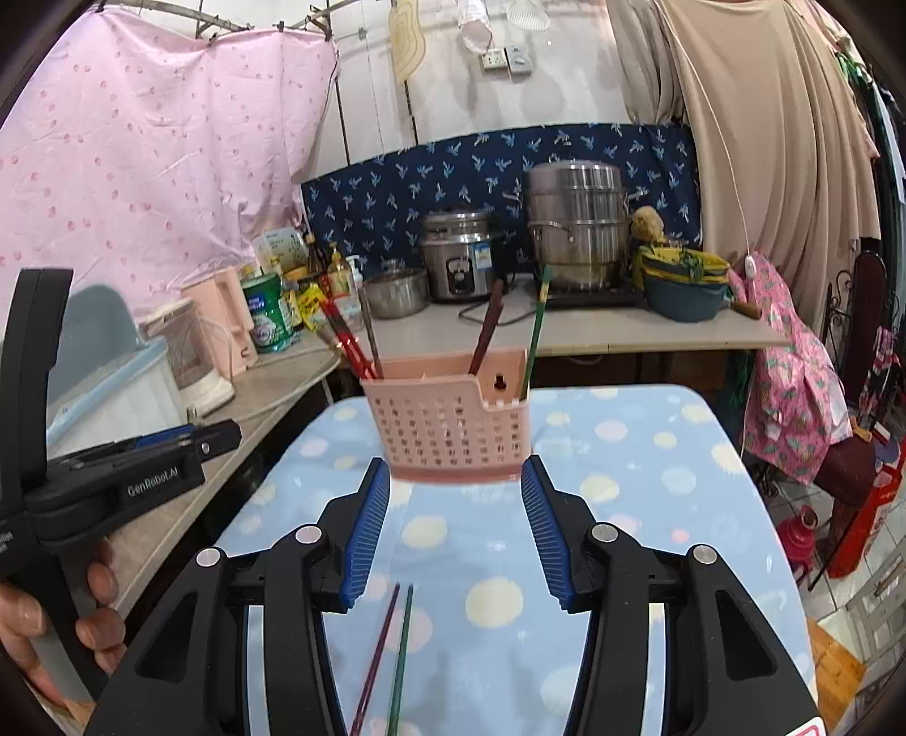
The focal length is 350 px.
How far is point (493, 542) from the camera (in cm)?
33.2
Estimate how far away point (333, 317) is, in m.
0.347
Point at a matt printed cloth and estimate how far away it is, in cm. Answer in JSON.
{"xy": [369, 205], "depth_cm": 113.7}
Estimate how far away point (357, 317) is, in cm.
88.7
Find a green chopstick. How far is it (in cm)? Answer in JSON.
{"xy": [404, 634], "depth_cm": 24.9}
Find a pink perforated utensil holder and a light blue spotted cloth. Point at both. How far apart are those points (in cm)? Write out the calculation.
Pink perforated utensil holder: at (448, 425), depth ~ 38.6 cm
Light blue spotted cloth: at (495, 653), depth ~ 22.4 cm
Gap in the image plane ~ 18.0 cm
Depth gap = 38.6 - 22.4 = 16.2 cm
Distance = sqrt(gap in the image plane**2 + depth gap**2) = sqrt(18.0**2 + 16.2**2) = 24.2 cm
